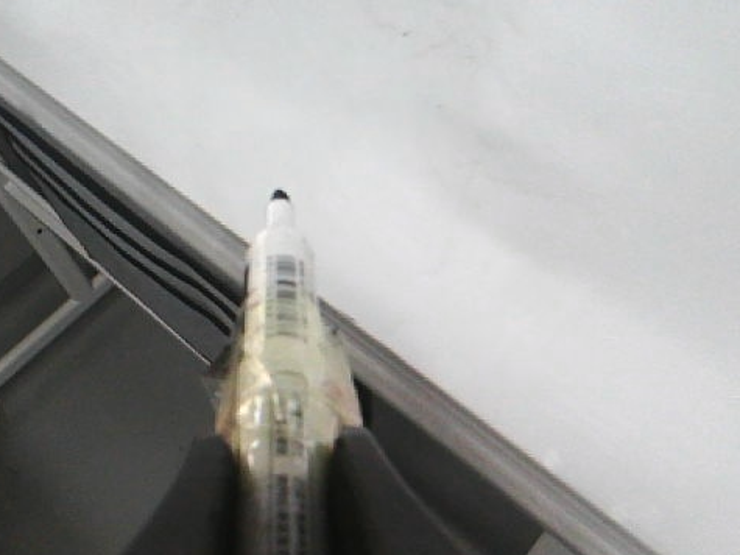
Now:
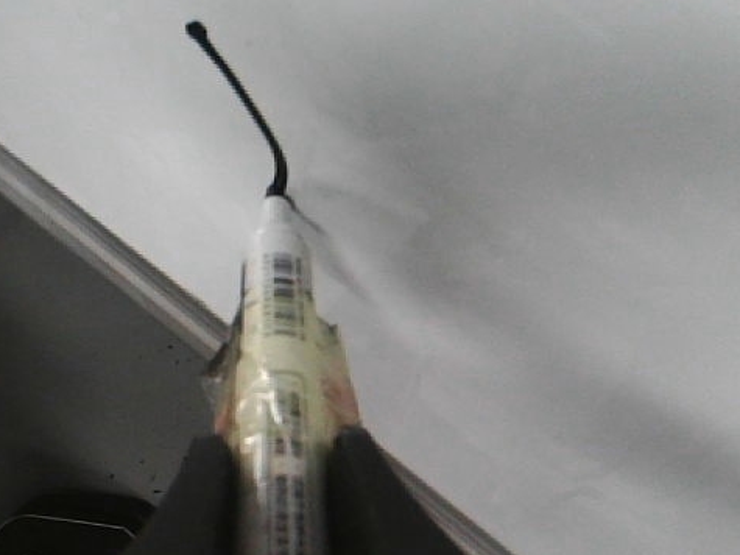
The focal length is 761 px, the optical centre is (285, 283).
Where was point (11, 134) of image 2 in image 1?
[218, 196]
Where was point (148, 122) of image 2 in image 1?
[341, 170]
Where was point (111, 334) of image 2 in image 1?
[132, 505]
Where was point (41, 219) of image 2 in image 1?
[223, 261]
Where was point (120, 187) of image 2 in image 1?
[302, 225]
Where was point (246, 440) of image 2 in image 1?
moved
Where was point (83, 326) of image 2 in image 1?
[106, 495]
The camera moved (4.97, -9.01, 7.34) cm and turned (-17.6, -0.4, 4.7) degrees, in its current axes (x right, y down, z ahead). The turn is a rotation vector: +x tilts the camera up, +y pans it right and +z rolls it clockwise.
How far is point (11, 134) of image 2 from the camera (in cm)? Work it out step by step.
Match in image 1: (218, 196)
Lens distortion: small
With the camera's turn undone = (218, 196) rotated by (17.6, 0.4, -4.7) degrees = (200, -51)
Parallax in x = 200 - 11 = 189 px
Pixels from centre = 200 - 285 = -85 px
Depth = (focal length · move right - pixels from centre · move ahead) / parallax = (761 · 4.97 - (-85) · 7.34) / 189 = (3782.17 - (-623.9)) / 189 = 4406.07 / 189 = 23.3 cm
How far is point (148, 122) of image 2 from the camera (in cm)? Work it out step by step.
Match in image 1: (341, 170)
Lens distortion: small
With the camera's turn undone = (341, 170) rotated by (17.6, 0.4, -4.7) degrees = (332, -94)
Parallax in y = -94 - 122 = -216 px
Pixels from centre = -94 - 283 = -377 px
Depth = (focal length · move down - pixels from centre · move ahead) / parallax = (761 · (-9.01) - (-377) · 7.34) / (-216) = (-6856.61 - (-2767.18)) / (-216) = -4089.43 / (-216) = 18.9 cm
